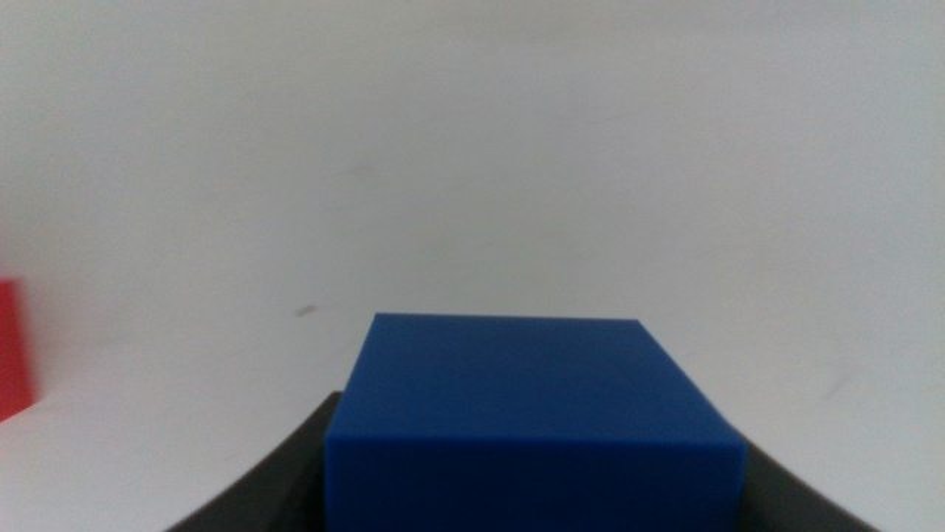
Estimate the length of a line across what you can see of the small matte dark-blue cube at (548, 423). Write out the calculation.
Actual size ≈ 5.8 cm
Endpoints: (331, 423), (725, 423)
Apparent size = 725 - 331 = 394 px
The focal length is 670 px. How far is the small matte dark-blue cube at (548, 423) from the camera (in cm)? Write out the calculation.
Depth = focal length * actual size / apparent size = 670 * 5.8 / 394 = 9.9 cm
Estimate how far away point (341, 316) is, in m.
0.27
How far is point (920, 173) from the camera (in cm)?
26.2
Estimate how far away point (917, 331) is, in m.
0.27
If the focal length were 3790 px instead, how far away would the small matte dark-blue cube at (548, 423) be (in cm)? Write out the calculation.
Depth = focal length * actual size / apparent size = 3790 * 5.8 / 394 = 55.8 cm
